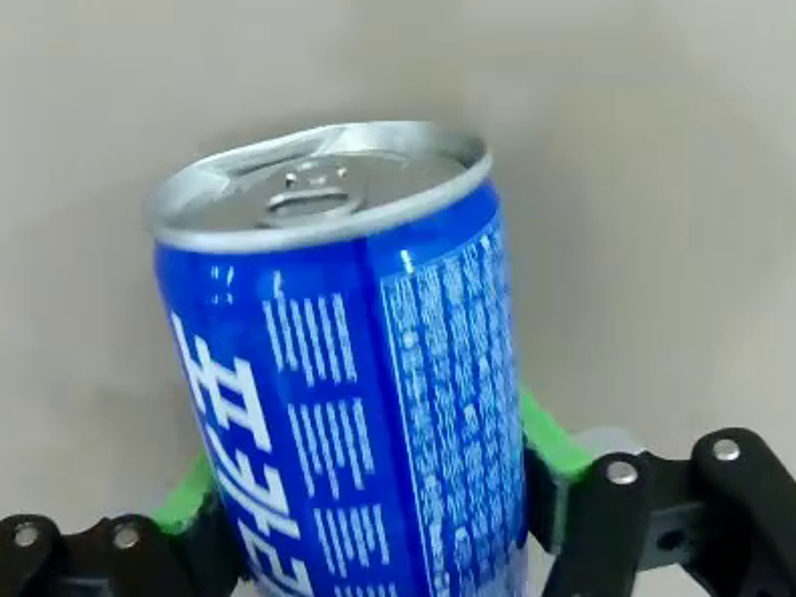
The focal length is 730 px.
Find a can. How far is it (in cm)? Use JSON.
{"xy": [331, 271], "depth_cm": 9.2}
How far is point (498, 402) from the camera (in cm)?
10.4
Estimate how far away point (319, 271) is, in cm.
9.2
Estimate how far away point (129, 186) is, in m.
0.14
